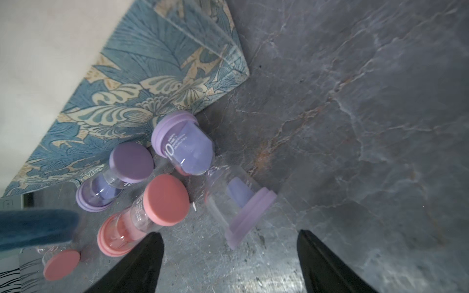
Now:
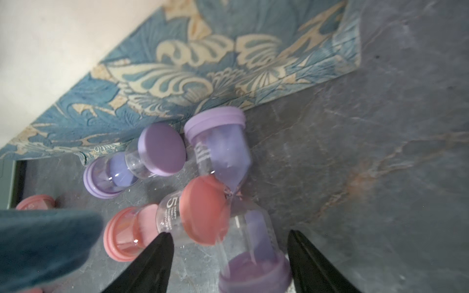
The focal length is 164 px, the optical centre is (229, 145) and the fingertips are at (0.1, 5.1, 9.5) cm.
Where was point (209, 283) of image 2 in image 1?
[183, 260]
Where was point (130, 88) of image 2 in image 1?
[86, 123]
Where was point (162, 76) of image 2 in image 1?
[104, 112]
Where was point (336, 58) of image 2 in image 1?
[234, 72]
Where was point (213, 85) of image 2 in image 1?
[147, 109]
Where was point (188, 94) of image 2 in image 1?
[131, 118]
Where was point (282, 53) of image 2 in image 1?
[185, 80]
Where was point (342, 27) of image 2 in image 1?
[222, 55]
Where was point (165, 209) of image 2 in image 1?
[135, 205]
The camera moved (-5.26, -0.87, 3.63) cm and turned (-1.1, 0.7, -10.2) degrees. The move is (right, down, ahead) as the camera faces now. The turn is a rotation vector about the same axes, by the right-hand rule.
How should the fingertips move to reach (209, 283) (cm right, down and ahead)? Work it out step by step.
Same point in image 1: (183, 260)
Lens distortion: small
Without the rotation = (183, 260) rotated by (1.1, -0.7, 10.2) degrees = (162, 246)
Shift in x = 162 - 209 = -47 px
Pixels from centre = 162 - 229 = -67 px
Depth = (focal length * move right - pixels from centre * move ahead) / shift = (164 * (-5.26) - (-67) * 3.63) / (-47) = (-862.64 - (-243.21)) / (-47) = -619.43 / (-47) = 13.2 cm
Right of the camera ≈ -1.6 cm
Down from the camera ≈ 10.3 cm
Offset = (right, down, depth) - fingertips = (-1.6, 10.3, 13.2) - (0.1, 5.1, 9.5) = (-1.7, 5.2, 3.7) cm
Is that point where the fingertips would close? no
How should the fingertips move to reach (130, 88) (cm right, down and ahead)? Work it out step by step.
Same point in image 1: (86, 123)
Lens distortion: small
Without the rotation = (86, 123) rotated by (1.1, -0.7, 10.2) degrees = (88, 94)
Shift in x = 88 - 130 = -42 px
Pixels from centre = 88 - 229 = -141 px
Depth = (focal length * move right - pixels from centre * move ahead) / shift = (164 * (-5.26) - (-141) * 3.63) / (-42) = (-862.64 - (-511.83)) / (-42) = -350.81 / (-42) = 8.4 cm
Right of the camera = (x - centre x) * depth / focal length = (130 - 229) * 8.4 / 164 = -5.1 cm
Down from the camera = (y - centre y) * depth / focal length = (88 - 145) * 8.4 / 164 = -2.9 cm
Offset = (right, down, depth) - fingertips = (-5.1, -2.9, 8.4) - (0.1, 5.1, 9.5) = (-5.2, -8.0, -1.1) cm
Is that point where the fingertips would close? no
